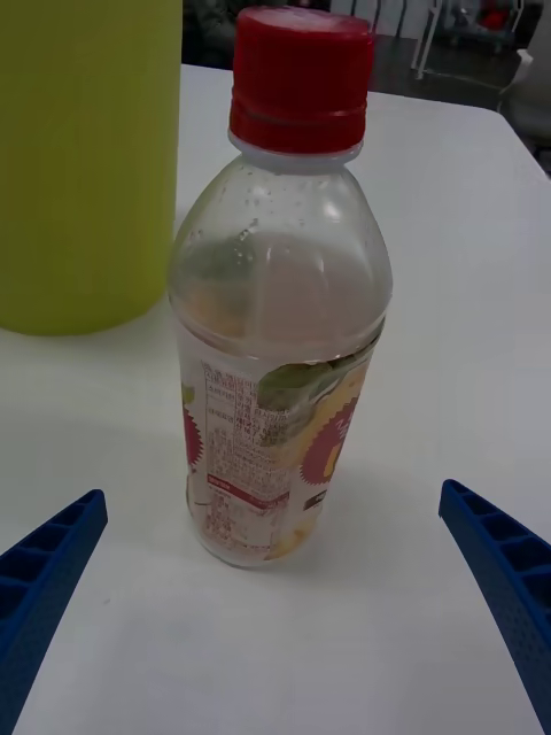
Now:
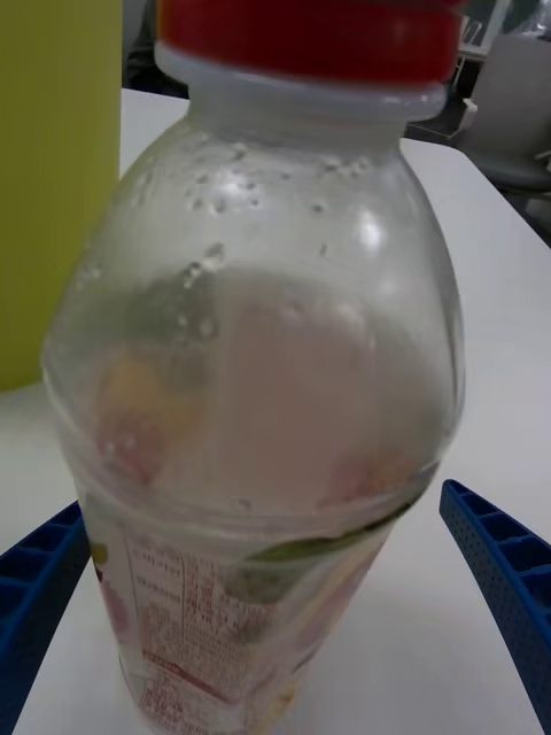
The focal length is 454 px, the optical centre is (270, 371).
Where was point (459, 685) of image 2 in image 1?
[431, 541]
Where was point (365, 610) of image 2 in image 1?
[365, 491]
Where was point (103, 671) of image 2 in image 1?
[177, 514]
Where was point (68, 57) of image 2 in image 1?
[146, 73]
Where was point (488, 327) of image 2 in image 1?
[497, 284]
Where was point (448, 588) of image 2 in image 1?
[431, 481]
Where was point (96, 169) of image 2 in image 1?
[163, 154]
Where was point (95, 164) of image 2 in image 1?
[162, 151]
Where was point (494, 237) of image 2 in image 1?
[517, 200]
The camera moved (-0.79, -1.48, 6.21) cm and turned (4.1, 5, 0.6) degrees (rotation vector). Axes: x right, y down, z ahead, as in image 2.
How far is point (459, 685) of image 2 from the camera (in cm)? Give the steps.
In image 1: (431, 541)
Lens distortion: too large to triangulate
Estimated depth ≈ 16.6 cm
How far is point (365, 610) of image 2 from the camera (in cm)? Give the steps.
In image 1: (365, 491)
Lens distortion: small
Corrected for the turn = (365, 491) rotated by (-4.1, -5, -0.6) degrees = (327, 524)
Disparity in y = 524 - 610 = -86 px
Pixels from centre = 524 - 371 = 153 px
Depth = (focal length * move down - pixels from centre * move ahead) / disparity = (454 * (-1.48) - 153 * 6.21) / (-86) = (-671.92 - 950.13) / (-86) = -1622.05 / (-86) = 18.9 cm
